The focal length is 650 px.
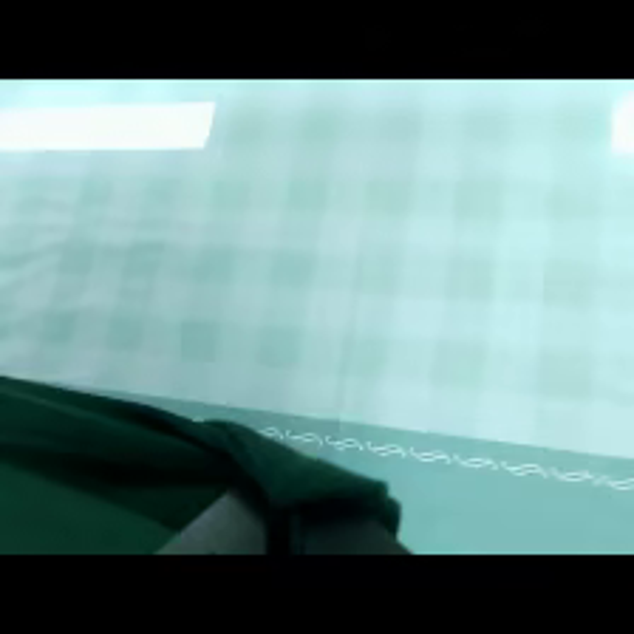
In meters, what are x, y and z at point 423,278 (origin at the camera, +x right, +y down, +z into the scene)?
(0.130, -0.065, 0.570)

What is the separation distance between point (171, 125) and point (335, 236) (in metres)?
0.226

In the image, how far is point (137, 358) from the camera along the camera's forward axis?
2.041ft

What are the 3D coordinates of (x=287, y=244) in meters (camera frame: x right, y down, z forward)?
(0.011, -0.102, 0.614)

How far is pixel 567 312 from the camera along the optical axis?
52.9 centimetres

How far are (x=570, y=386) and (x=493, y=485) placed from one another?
9.9 centimetres

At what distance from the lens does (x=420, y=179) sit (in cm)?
59.6

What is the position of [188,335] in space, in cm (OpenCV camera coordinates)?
(-8.3, -1.6, 61.5)

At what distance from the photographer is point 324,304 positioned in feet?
1.927

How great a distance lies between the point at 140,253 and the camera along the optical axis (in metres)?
0.653

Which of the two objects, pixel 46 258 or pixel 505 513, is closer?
pixel 505 513

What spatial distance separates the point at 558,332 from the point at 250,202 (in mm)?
306

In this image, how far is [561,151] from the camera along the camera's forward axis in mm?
564

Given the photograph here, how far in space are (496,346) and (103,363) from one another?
1.190ft

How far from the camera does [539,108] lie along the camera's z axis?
1.897 ft

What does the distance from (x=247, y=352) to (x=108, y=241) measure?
19.9 centimetres

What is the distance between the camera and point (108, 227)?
2.204ft

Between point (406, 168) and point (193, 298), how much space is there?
9.20 inches

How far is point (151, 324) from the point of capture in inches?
24.73
